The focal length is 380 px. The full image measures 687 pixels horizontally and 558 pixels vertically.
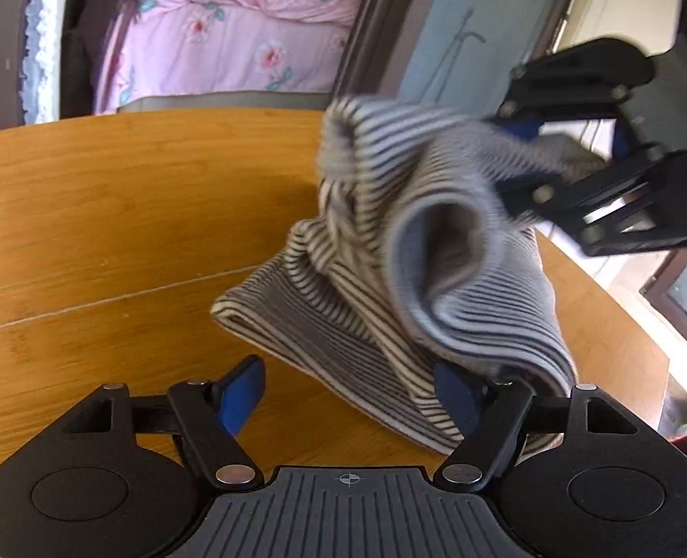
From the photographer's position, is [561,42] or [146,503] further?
[561,42]

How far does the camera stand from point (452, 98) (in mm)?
1451

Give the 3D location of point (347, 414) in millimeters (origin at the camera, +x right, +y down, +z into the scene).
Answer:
(2, 61, 166)

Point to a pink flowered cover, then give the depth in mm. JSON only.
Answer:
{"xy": [223, 34], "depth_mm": 1002}

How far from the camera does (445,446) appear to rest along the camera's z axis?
0.510 feet

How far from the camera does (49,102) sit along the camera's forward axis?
55.1 centimetres

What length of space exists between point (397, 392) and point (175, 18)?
118.8 cm

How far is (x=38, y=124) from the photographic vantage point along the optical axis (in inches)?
10.37

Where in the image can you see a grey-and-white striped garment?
(413, 260)

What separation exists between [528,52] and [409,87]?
0.56 m

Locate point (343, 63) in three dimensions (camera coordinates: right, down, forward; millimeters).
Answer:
(-1, -519, 822)

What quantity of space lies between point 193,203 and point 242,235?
0.156ft

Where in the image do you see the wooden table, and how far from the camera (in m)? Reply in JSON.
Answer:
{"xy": [90, 219], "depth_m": 0.201}

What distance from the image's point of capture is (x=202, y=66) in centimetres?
104.2

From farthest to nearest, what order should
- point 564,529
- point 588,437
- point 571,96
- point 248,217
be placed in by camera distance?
point 248,217, point 571,96, point 588,437, point 564,529

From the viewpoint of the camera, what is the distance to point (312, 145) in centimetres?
37.9

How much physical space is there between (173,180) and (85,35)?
1731mm

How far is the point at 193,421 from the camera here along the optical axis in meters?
0.08

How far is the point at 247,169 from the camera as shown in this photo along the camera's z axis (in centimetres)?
30.0

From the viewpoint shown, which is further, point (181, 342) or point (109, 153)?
point (109, 153)
